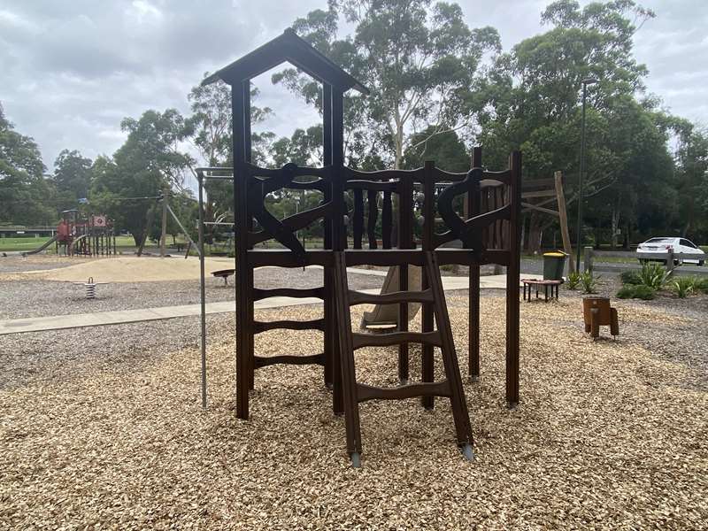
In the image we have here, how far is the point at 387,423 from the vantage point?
352 cm

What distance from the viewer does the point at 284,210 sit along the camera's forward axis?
39.6 meters

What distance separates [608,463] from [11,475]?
3865 mm

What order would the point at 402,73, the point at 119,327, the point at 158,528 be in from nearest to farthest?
1. the point at 158,528
2. the point at 119,327
3. the point at 402,73

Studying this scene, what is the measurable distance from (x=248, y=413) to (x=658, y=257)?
922 inches

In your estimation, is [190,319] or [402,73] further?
[402,73]

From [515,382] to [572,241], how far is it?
44.3m

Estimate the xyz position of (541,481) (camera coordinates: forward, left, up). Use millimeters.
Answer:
(2641, -1143, -1322)

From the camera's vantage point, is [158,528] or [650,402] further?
[650,402]

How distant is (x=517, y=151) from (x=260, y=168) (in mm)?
2294

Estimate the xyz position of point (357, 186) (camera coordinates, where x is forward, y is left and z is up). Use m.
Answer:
(3.99, -0.04, 0.73)

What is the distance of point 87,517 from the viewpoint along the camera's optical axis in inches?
91.1

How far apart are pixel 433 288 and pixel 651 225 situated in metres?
49.3

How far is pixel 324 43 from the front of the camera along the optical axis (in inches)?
1008

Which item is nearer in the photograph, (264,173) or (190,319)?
(264,173)

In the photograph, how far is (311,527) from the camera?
7.30 ft

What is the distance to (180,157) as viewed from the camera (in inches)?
1578

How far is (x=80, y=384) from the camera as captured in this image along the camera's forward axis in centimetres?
448

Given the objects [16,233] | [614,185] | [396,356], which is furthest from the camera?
[16,233]

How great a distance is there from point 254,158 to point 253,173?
127 feet

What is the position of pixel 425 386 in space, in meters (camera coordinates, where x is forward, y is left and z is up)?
(3.08, -0.51, -0.86)

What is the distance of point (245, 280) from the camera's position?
3486 millimetres

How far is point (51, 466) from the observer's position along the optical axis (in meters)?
2.83
